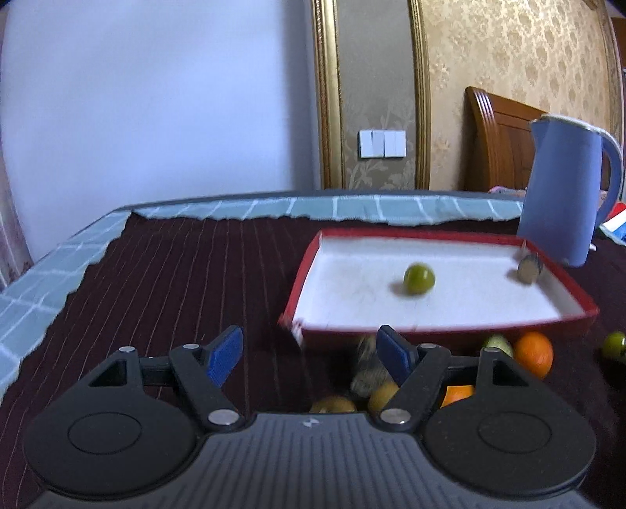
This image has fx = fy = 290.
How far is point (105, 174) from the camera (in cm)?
82.0
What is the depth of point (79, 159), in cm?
76.4
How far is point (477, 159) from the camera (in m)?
0.982
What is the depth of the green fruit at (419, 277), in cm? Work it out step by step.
True size ≈ 3.5 cm
Opposite edges: (419, 262), (419, 295)
Size in pixels = 295 − 262 = 33 px
Distance from the camera = focal length × true size ÷ size in pixels = 290 × 3.5 ÷ 33 = 30.8 cm
